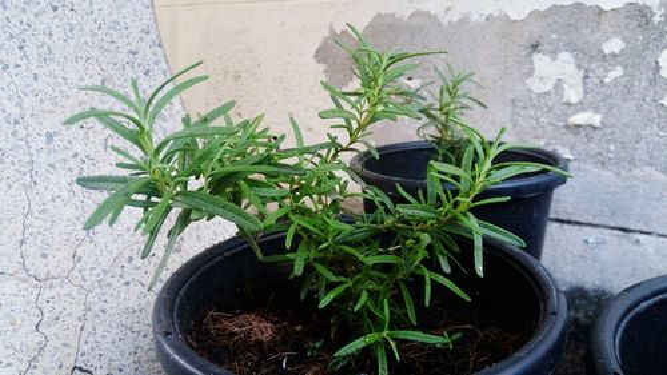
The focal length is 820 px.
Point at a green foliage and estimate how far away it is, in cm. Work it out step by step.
Location: (318, 195)
Opposite edges: (66, 123), (522, 243)
Span in pixels = sqrt((522 - 66)^2 + (243 - 123)^2) = 472 px
Real span ≈ 27.4 cm
Depth = focal length * real span / span in pixels = 820 * 27.4 / 472 = 47.6 cm
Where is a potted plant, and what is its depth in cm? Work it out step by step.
Location: (326, 250)
Opposite edges: (82, 178), (562, 326)
Span in pixels = sqrt((562 - 82)^2 + (326 - 178)^2) = 502 px
Real span ≈ 30.5 cm
Depth = focal length * real span / span in pixels = 820 * 30.5 / 502 = 49.8 cm
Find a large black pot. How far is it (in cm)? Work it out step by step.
Location: (238, 266)
Opposite edges: (158, 298), (566, 306)
Span in pixels = sqrt((566 - 158)^2 + (306 - 298)^2) = 408 px
Real span ≈ 25.6 cm
Depth = focal length * real span / span in pixels = 820 * 25.6 / 408 = 51.5 cm
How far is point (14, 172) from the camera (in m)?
0.603
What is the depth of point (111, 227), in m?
0.623
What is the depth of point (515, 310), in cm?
52.1
